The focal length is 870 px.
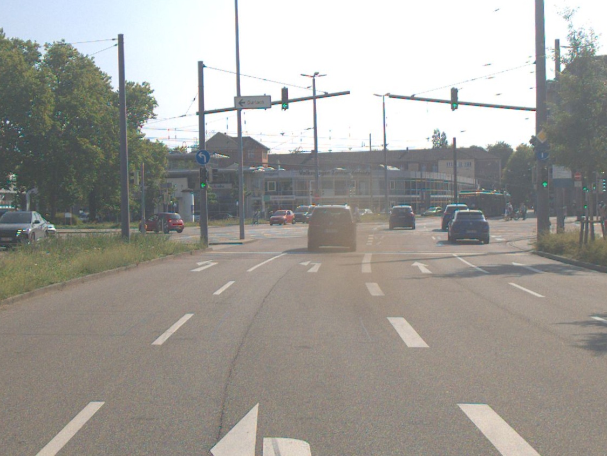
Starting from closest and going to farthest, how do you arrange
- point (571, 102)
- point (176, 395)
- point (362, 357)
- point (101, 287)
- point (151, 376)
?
point (176, 395) < point (151, 376) < point (362, 357) < point (101, 287) < point (571, 102)

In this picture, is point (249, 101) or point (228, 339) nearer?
point (228, 339)

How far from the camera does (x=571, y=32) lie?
27498 millimetres

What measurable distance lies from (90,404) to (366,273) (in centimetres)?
1511

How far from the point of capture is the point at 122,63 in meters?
29.3

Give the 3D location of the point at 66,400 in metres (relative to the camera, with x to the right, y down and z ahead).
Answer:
(-1.96, 1.35, 7.11)

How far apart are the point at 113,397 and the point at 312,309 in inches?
268

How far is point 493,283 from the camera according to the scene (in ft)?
61.6

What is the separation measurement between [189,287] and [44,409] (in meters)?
10.6

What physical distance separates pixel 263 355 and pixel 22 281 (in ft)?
22.2

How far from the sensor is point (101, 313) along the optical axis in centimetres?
1308

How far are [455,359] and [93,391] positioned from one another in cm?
392

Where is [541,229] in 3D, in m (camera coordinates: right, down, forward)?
(8.70, 0.05, 32.45)

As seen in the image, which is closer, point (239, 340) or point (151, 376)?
point (151, 376)

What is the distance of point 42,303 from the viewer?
46.8 feet

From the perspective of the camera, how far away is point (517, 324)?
12.3 m

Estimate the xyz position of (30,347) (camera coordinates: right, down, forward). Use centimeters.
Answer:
(-311, 130, 980)

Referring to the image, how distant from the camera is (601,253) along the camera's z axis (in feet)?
79.2

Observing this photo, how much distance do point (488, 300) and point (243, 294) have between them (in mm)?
4375

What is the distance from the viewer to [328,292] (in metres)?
16.8

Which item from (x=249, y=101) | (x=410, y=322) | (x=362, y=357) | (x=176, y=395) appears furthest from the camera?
(x=249, y=101)

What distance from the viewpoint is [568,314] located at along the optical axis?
44.2 feet

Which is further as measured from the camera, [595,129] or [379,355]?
[595,129]
